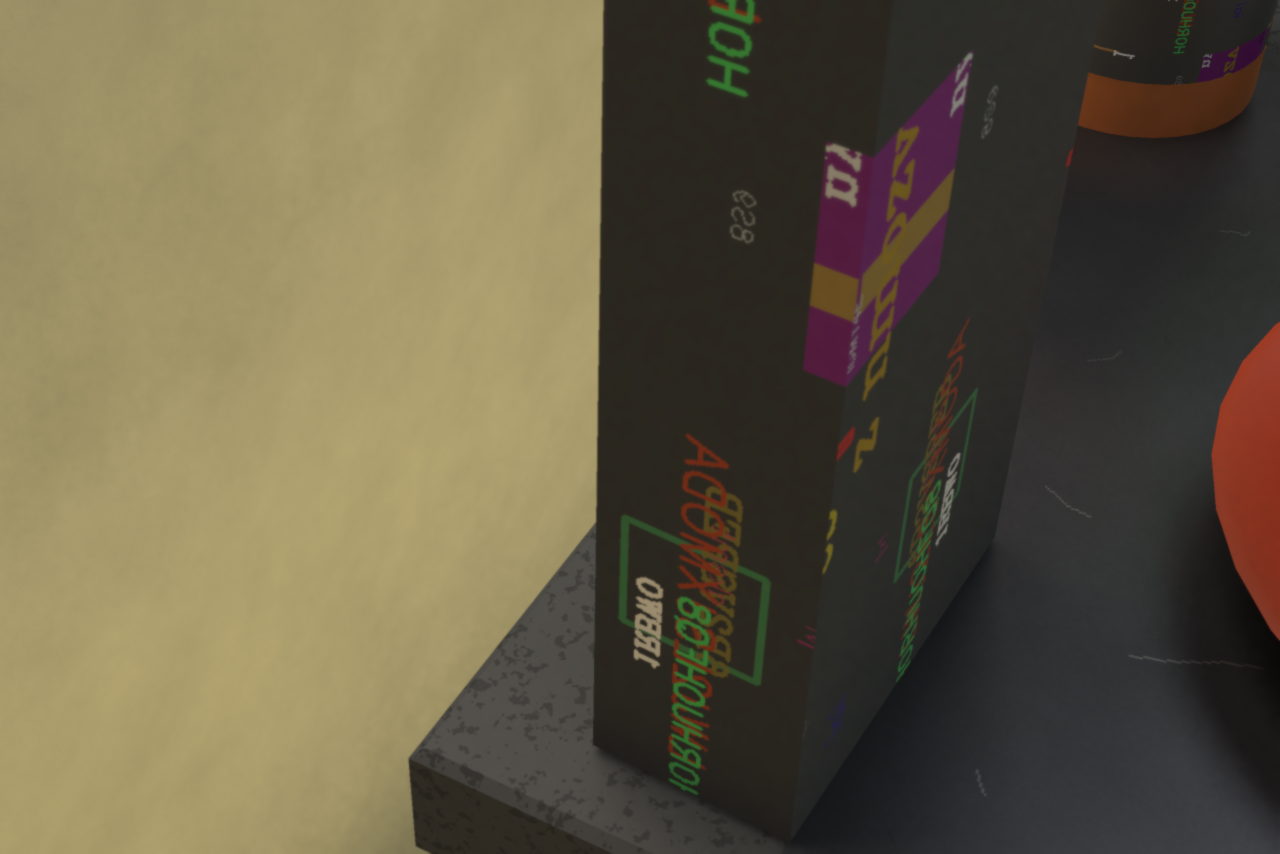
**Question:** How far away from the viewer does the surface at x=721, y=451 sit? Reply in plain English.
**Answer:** Roughly 290 mm.

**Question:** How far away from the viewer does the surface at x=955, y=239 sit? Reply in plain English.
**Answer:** Roughly 289 mm.

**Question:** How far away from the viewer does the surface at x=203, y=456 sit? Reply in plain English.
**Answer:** Roughly 777 mm.

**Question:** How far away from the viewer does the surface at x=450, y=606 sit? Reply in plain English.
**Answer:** Roughly 1039 mm.

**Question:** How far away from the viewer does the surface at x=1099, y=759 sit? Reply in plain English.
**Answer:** Roughly 352 mm.

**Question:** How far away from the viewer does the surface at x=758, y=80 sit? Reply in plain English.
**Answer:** Roughly 247 mm.

